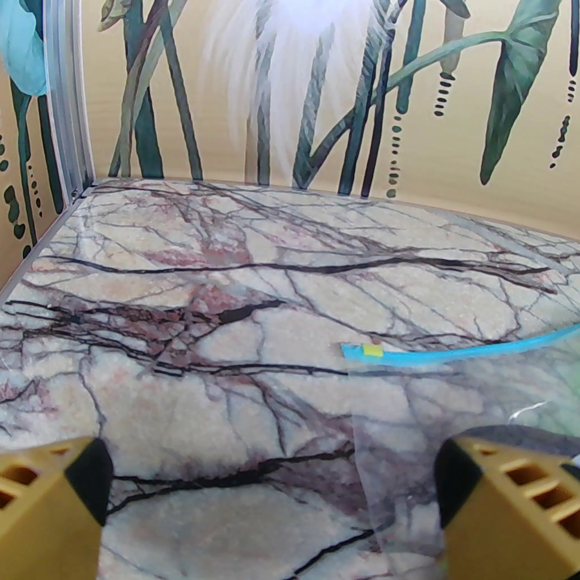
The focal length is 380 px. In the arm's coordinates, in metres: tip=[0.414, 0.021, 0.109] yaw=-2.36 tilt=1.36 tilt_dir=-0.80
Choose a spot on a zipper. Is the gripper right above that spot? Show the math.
Zipper: at (483, 348)
Where the gripper would land: (251, 529)
Gap right in the picture ≈ 0.176 m
Gap up in the picture ≈ 0.113 m
Picture right, in the arm's axes = (cos(yaw), sin(yaw)) = (cos(-2.36), sin(-2.36)) = (-0.710, -0.704)
Picture up, in the arm's axes = (-sin(yaw), cos(yaw)) = (0.704, -0.710)
Move = gap right × picture right + gap up × picture up = 0.176 × (-0.710, -0.704) + 0.113 × (0.704, -0.710) = (-0.045, -0.204) m
Target = tip + move = (0.414, 0.021) + (-0.045, -0.204) = (0.369, -0.183) m
Distance to move = √((-0.045)² + (-0.204)²) = 0.209 m
Lined up (within 0.02 m)? 0.209 ≥ 0.02, so no
